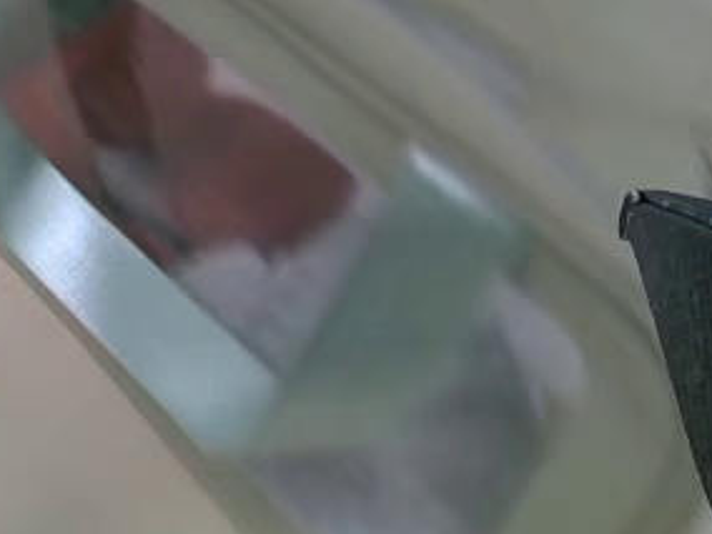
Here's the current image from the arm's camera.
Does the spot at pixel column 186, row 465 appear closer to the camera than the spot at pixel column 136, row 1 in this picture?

No

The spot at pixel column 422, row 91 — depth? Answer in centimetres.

About 15.8 centimetres

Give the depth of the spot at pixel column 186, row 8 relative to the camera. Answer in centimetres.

About 18.4 centimetres

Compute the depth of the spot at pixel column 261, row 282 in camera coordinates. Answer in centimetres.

About 21.8 centimetres

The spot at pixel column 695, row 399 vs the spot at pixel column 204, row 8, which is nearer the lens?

The spot at pixel column 695, row 399

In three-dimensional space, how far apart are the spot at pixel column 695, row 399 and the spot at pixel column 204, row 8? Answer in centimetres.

About 11.7 centimetres

